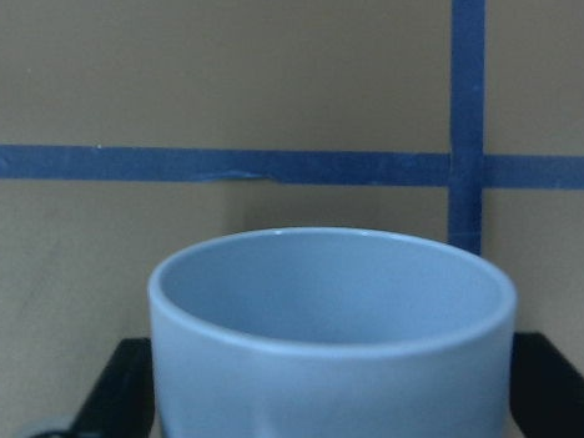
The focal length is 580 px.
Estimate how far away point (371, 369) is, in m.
0.107
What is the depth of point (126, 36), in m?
0.166
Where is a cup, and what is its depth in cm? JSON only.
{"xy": [295, 332], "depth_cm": 15.6}
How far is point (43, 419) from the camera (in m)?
0.167
